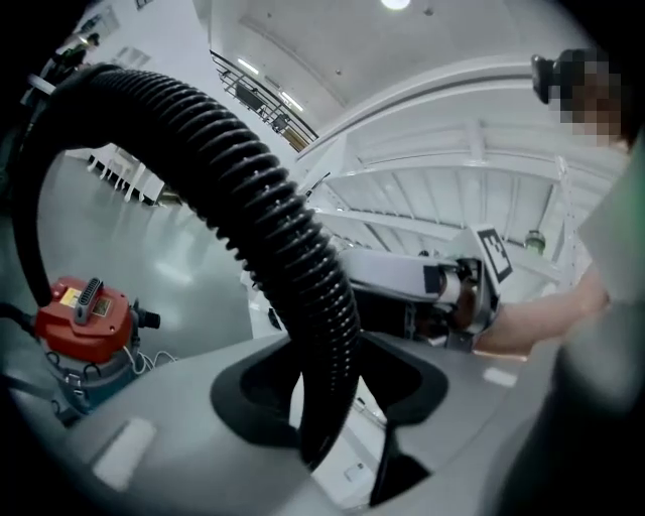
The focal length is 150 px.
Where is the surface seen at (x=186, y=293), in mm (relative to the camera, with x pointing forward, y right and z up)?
(911, -1084, -284)

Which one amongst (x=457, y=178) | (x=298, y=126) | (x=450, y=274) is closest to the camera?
(x=450, y=274)

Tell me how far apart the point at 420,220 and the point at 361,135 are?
4.601 feet

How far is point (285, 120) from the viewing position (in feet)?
11.442

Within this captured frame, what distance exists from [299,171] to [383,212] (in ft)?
11.000

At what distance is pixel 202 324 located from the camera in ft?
2.604

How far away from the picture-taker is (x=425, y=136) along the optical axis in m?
1.311

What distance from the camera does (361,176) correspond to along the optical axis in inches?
46.57

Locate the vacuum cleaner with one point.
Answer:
[86, 317]

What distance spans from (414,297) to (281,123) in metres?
5.362

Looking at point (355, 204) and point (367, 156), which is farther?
point (367, 156)

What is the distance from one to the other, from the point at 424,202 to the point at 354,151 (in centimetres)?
152.4

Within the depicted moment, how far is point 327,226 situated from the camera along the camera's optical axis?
1.807m

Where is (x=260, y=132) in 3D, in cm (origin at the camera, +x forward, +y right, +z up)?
(324.9, -181.7, 339.9)

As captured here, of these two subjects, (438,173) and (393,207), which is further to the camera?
(393,207)

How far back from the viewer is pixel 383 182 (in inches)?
43.06

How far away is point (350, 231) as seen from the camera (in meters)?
1.366

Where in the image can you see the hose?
[273, 223]

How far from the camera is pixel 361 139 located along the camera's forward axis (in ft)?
5.718
